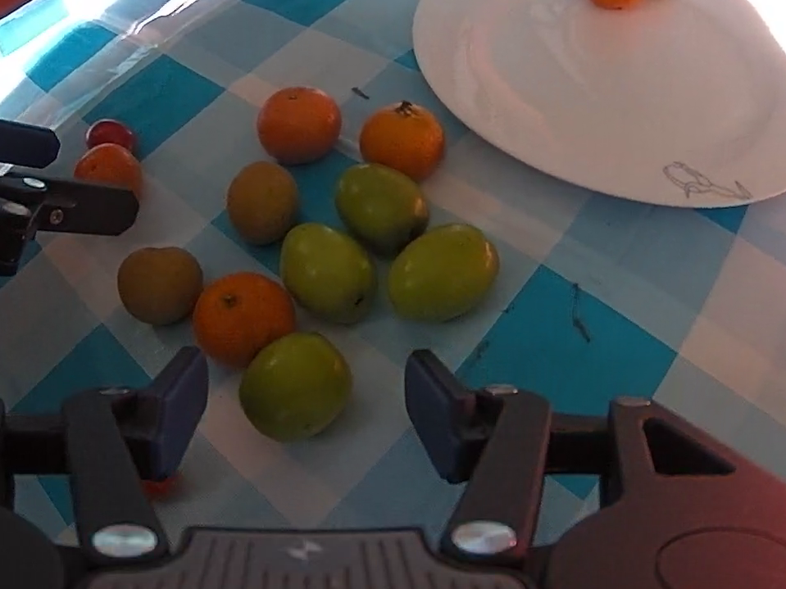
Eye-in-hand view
<question>3 inches of clearance, enough for the green fruit @ (296, 385)?</question>
<answer>Yep.</answer>
<question>Figure out whether the plate @ (624, 94) or the green fruit @ (296, 385) is nearer the camera.</question>
<answer>The green fruit.</answer>
